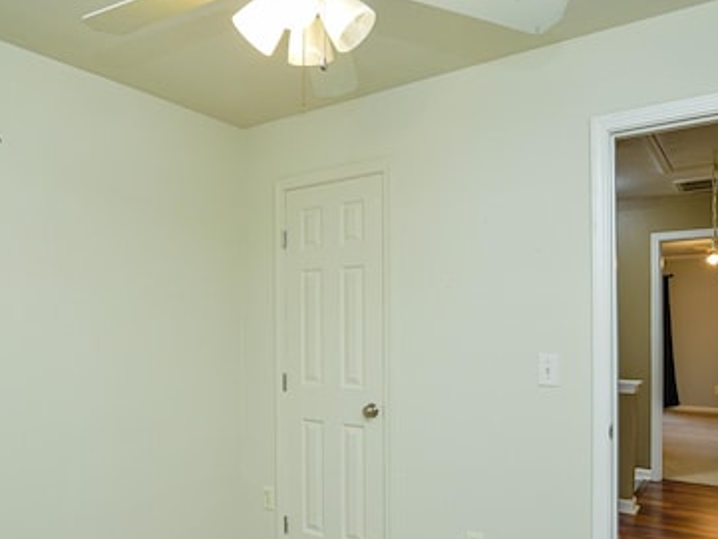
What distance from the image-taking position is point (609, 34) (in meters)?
2.36

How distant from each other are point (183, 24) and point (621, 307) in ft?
14.7

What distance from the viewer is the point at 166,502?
284cm

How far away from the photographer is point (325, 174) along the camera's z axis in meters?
3.09

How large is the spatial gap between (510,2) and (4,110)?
6.61ft

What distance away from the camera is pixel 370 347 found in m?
2.87

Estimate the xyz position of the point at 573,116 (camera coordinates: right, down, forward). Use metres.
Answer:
(0.84, -0.59, 2.41)

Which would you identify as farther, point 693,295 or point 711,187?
point 693,295

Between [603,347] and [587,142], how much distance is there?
2.61 feet

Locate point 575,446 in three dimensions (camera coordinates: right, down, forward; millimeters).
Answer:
(847, 698, 2267)

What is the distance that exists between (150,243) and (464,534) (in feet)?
6.60

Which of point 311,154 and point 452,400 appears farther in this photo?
point 311,154

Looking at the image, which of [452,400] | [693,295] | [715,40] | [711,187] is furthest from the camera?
[693,295]

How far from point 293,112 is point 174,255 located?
3.22ft

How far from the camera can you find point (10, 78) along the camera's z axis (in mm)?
2413

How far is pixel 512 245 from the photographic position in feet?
8.21

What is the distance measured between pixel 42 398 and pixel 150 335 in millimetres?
593

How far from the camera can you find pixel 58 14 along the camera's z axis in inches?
86.4

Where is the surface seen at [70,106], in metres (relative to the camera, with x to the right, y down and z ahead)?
(-1.26, -0.70, 2.62)

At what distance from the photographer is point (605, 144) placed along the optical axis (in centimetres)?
234

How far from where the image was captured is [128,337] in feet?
9.04

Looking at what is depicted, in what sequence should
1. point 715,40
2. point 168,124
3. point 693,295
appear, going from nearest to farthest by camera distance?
1. point 715,40
2. point 168,124
3. point 693,295

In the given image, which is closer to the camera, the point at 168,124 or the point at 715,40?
the point at 715,40
